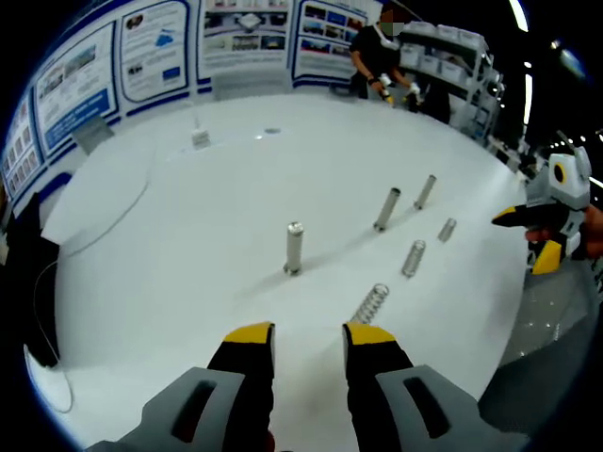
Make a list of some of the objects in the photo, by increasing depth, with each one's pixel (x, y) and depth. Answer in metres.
metal spring: [368, 308], 0.162 m
silver metal cylinder: [292, 266], 0.174 m
silver metal cylinder: [411, 265], 0.192 m
silver metal cylinder: [393, 197], 0.196 m
silver metal cylinder: [448, 227], 0.236 m
silver metal cylinder: [431, 181], 0.238 m

